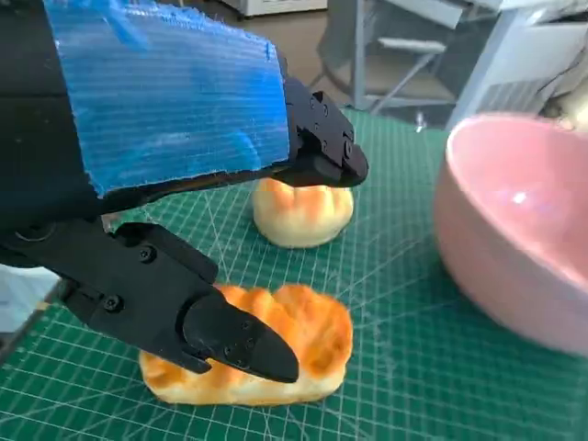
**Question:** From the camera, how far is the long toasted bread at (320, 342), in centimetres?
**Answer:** 17.6 cm

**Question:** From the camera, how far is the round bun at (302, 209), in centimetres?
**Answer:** 25.0 cm

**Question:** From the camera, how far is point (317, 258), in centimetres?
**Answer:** 26.9 cm

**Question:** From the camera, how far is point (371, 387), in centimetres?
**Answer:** 20.7 cm

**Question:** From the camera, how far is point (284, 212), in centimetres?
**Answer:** 25.0 cm

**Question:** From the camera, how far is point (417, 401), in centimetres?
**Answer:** 20.5 cm

